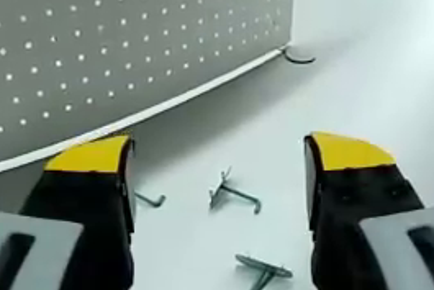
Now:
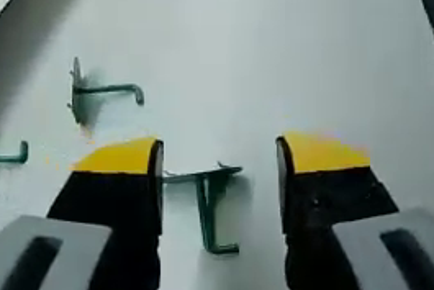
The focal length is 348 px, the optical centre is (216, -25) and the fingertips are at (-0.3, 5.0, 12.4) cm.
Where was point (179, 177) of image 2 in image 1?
[252, 262]
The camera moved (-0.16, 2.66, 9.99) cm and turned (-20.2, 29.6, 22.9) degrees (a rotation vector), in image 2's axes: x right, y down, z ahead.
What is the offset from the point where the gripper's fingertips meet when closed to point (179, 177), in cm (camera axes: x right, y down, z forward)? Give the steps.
Same point in image 1: (252, 262)
Lens distortion: too large to triangulate
Depth by eye ≈ 14.3 cm
Right of the camera ≈ -1.8 cm
Down from the camera ≈ 9.5 cm
Offset = (right, down, depth) − fingertips = (-1.8, 9.5, 14.3) − (-0.3, 5.0, 12.4) = (-1.5, 4.5, 1.9) cm
Between the fingers? no
